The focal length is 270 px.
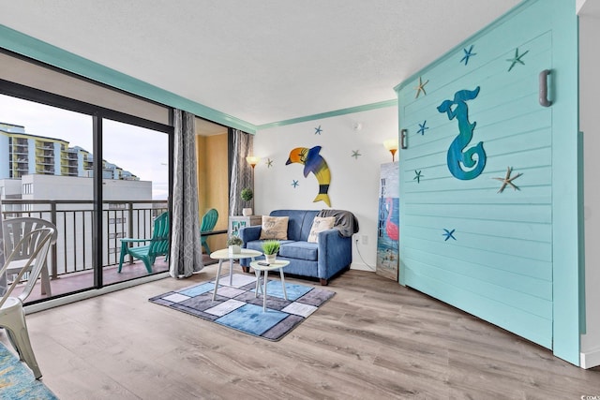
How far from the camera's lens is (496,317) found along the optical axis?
2.14 m

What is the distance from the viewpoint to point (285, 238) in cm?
407

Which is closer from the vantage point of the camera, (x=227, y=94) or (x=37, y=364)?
(x=37, y=364)

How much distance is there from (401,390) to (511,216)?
1.48 metres

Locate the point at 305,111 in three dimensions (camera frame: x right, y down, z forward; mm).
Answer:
(79, -1370, 4203)

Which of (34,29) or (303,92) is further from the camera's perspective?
(303,92)

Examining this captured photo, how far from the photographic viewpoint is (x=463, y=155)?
2.41 meters

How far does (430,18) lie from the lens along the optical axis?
2111 mm

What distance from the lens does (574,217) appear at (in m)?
1.67

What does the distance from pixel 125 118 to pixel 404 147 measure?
10.7ft

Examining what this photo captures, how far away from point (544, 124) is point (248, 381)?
246 cm

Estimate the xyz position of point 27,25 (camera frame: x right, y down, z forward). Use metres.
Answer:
(-2.15, -1.37, 2.15)

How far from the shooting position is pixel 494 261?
2.15 meters

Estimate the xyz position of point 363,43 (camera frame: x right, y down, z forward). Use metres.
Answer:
(0.56, -1.39, 2.42)

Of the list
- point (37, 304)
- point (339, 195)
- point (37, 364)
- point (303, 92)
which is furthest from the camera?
point (339, 195)

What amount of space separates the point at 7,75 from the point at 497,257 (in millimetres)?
4664

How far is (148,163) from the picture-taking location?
4188 millimetres

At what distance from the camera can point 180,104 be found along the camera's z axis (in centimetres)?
367

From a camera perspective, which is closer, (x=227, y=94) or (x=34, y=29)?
(x=34, y=29)

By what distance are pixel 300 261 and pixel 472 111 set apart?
238 centimetres

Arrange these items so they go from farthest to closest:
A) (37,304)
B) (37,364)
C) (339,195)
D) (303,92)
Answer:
(339,195) > (303,92) > (37,304) > (37,364)

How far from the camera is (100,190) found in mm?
2957

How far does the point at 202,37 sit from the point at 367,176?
8.75 ft
